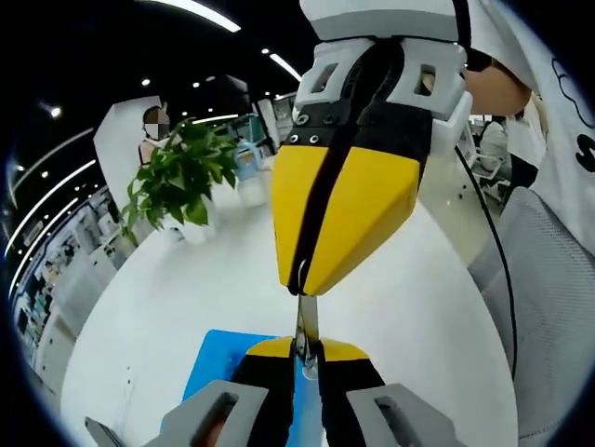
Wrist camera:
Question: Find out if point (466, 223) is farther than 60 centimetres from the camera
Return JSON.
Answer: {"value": true}

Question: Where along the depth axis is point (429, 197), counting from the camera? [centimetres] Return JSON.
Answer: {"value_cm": 192.4}

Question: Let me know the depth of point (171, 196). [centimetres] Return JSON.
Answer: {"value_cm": 39.8}

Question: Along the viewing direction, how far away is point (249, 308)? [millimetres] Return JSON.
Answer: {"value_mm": 293}

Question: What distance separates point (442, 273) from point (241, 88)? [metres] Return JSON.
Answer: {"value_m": 1.987}

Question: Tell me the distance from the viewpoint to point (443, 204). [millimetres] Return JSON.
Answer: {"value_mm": 1754}

